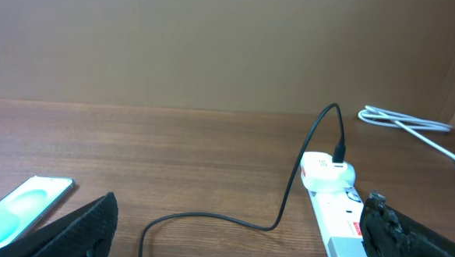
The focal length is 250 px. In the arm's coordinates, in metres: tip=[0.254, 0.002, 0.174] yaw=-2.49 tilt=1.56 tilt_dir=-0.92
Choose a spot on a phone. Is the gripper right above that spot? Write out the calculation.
Phone: pixel (22, 207)
Where the gripper would land: below the image
Offset right in the image ≈ -0.262 m
Offset up in the image ≈ 0.164 m
Image right, in the arm's axes = (cos(yaw), sin(yaw)) = (cos(-2.49), sin(-2.49)) = (-0.795, -0.606)
Image up, in the arm's axes = (-sin(yaw), cos(yaw)) = (0.606, -0.795)
Move = offset right · image right + offset up · image up = -0.262 · (-0.795, -0.606) + 0.164 · (0.606, -0.795) = (0.308, 0.028) m
Goal = tip + move = (0.254, 0.002) + (0.308, 0.028) = (0.562, 0.030) m
Length of the move = √(0.308² + 0.028²) = 0.309 m
Lined up (within 0.02 m)? 0.309 ≥ 0.02, so no
